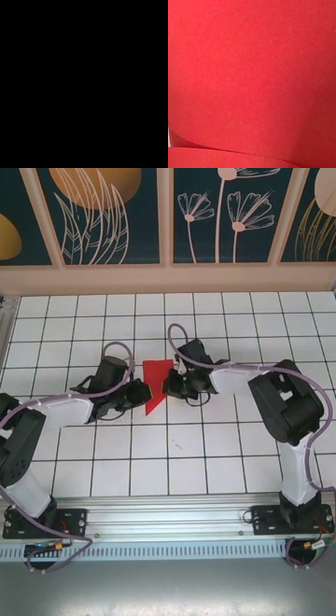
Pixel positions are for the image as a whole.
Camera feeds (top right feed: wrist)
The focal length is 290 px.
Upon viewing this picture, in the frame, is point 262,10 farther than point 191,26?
No

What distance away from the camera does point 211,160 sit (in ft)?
0.372

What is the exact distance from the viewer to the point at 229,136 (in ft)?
0.346

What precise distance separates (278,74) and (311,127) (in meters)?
0.019

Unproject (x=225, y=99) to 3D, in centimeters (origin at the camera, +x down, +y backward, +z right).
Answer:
(0.6, -10.4, -0.9)

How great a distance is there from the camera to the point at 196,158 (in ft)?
0.393

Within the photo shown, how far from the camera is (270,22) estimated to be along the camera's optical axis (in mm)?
87

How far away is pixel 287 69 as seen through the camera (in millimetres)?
85

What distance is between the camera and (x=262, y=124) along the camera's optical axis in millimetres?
94

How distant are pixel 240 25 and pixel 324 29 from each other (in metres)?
0.030

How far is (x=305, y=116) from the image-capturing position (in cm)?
8.3

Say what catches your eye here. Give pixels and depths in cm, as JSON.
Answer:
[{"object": "paper", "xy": [279, 50], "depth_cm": 8.6}]

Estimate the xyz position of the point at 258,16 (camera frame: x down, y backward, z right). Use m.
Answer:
(-0.020, -0.089, 0.002)

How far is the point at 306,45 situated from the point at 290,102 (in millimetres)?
18

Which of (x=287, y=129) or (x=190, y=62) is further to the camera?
(x=190, y=62)

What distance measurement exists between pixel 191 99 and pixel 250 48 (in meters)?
0.038

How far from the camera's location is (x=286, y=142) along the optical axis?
89mm
